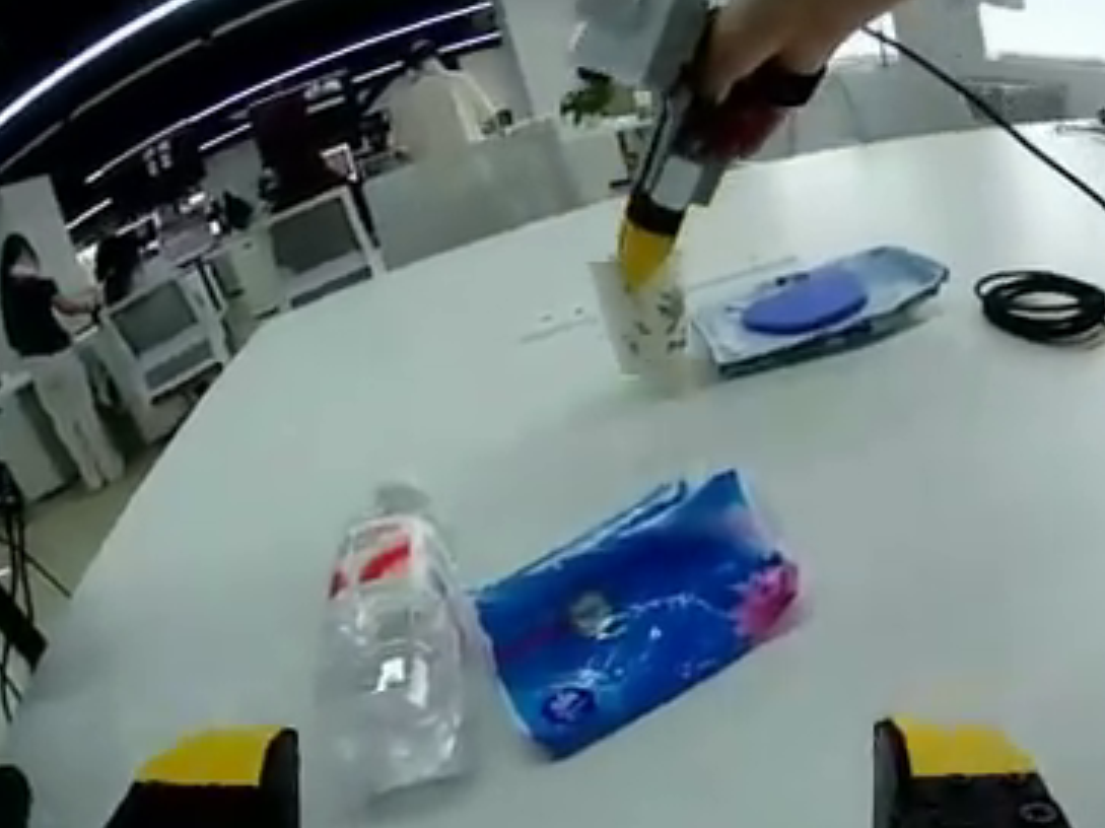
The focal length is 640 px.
**Question:** Figure out the length of the blue pouch at <677, 585>.
[1] 12.7 cm
[2] 21.3 cm
[3] 35.9 cm
**Answer:** [1]

**Question:** Need the closer of the paper cup and the blue pouch at <677, 585> to the camera.
[1] the paper cup
[2] the blue pouch
**Answer:** [2]

